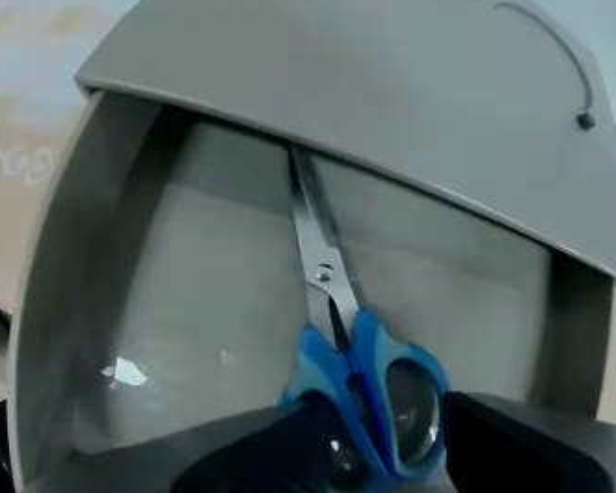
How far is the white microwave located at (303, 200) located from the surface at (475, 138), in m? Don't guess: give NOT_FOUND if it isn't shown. NOT_FOUND
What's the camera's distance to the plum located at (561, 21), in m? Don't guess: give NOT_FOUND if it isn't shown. NOT_FOUND
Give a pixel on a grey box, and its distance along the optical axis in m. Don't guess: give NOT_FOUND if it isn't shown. (136, 276), 0.111 m
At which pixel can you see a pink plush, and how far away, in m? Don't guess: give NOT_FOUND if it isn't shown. NOT_FOUND
